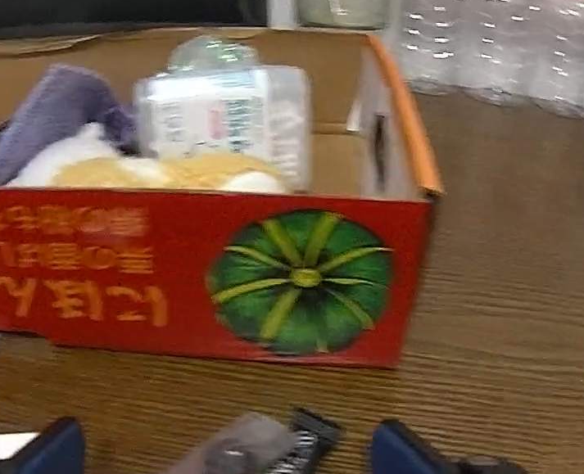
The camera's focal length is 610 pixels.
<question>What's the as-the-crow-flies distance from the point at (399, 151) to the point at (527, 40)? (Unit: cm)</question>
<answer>30.8 cm</answer>
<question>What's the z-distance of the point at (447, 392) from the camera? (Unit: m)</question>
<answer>0.207 m</answer>
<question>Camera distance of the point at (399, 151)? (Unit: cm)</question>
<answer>23.9 cm</answer>
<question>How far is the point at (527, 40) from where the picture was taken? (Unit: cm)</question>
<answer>46.8 cm</answer>
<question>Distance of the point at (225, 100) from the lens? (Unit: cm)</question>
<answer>28.5 cm</answer>
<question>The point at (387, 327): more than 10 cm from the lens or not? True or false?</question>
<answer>true</answer>
